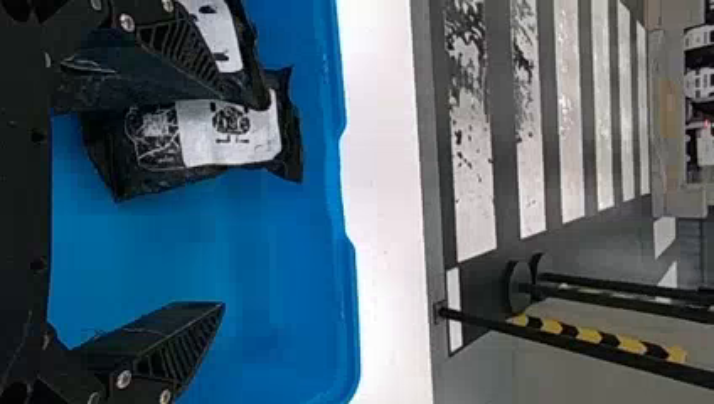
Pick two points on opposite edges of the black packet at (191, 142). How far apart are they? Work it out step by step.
Actual size ≈ 13.1 cm
Opposite edges: (92, 159), (299, 124)
Size in the image = √((299 − 92)² + (159 − 124)²) = 210 px
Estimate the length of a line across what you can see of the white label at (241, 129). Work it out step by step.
Actual size ≈ 6.3 cm
Opposite edges: (180, 136), (278, 125)
Size in the image = √((278 − 180)² + (136 − 125)²) = 99 px
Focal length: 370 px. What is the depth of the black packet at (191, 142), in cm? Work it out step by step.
Distance from the camera = focal length × actual size ÷ size in the image = 370 × 13.1 ÷ 210 = 23.1 cm
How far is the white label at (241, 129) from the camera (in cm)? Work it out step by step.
Distance from the camera = focal length × actual size ÷ size in the image = 370 × 6.3 ÷ 99 = 23.5 cm
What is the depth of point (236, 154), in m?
0.243
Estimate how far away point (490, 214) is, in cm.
207.1
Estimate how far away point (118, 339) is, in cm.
12.9
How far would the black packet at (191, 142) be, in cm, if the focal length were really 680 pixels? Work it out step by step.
Distance from the camera = focal length × actual size ÷ size in the image = 680 × 13.1 ÷ 210 = 42.4 cm
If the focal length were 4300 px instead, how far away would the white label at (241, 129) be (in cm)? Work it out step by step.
Distance from the camera = focal length × actual size ÷ size in the image = 4300 × 6.3 ÷ 99 = 273.6 cm
